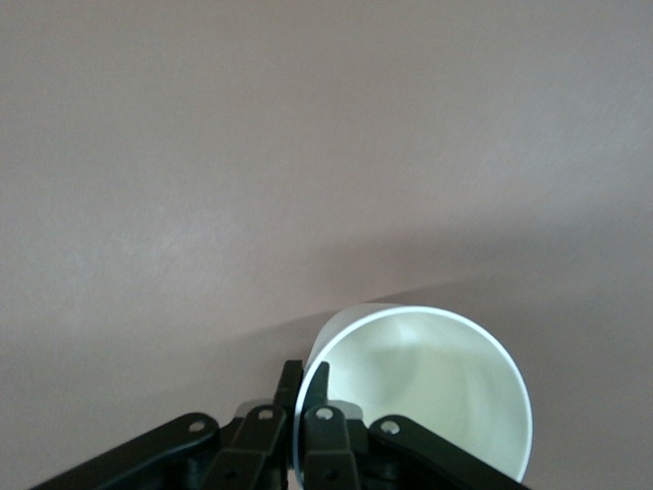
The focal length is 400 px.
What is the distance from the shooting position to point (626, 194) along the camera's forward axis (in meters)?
0.227

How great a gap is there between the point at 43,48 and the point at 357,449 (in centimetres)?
26.5

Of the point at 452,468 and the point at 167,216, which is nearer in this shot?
the point at 452,468

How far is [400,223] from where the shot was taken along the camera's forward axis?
22.5 cm

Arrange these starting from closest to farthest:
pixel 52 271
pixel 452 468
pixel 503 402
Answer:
pixel 452 468 → pixel 503 402 → pixel 52 271

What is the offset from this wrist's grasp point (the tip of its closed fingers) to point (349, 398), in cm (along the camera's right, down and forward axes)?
(2.1, 1.5, 4.0)

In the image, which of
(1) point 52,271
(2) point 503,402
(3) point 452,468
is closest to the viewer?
(3) point 452,468

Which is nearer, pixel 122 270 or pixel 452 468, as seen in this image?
pixel 452 468

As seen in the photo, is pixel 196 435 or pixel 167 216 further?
pixel 167 216

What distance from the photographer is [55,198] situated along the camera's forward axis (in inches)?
8.75

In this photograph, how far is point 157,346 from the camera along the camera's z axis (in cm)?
22.3

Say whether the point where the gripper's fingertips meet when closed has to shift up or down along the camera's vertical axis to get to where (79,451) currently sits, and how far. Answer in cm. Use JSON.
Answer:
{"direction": "down", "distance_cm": 5.3}

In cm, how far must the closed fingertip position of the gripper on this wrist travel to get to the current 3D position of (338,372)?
4.2

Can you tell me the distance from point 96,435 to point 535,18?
0.346m

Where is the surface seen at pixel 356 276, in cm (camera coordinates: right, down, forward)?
(1.5, 1.5, 22.5)

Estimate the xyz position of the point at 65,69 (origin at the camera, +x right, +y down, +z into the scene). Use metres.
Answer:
(-0.149, -0.102, 0.222)

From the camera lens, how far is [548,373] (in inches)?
8.90

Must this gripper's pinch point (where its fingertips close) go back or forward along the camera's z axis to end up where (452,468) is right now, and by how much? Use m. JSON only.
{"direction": "back", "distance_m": 0.068}

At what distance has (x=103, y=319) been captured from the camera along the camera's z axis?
0.731 ft

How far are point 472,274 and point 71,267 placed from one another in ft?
0.748

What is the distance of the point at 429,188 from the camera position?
0.225m

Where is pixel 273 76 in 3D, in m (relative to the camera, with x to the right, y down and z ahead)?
(-0.032, -0.098, 0.224)

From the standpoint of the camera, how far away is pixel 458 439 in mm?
171

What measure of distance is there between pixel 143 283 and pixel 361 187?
135 mm

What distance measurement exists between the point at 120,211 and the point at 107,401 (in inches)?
4.26

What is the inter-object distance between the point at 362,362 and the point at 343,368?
1.0cm

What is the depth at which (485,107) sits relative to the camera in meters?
0.225
